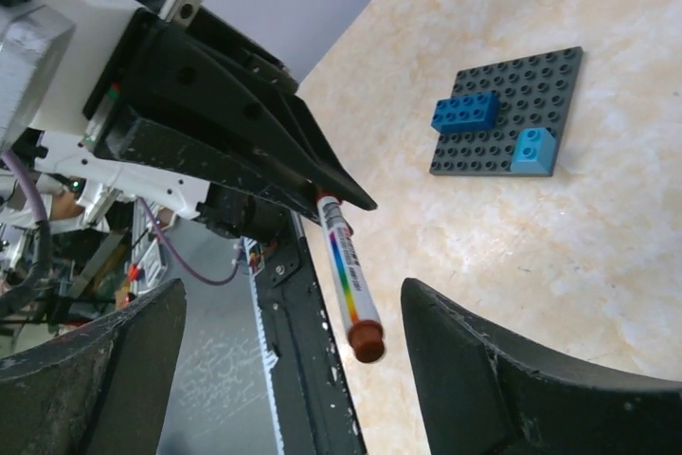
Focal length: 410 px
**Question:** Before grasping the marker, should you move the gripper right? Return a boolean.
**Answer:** true

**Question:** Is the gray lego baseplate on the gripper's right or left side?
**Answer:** In the photo, the gray lego baseplate is found to the right of the gripper.

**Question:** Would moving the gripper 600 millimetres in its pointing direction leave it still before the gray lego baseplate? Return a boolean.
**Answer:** false

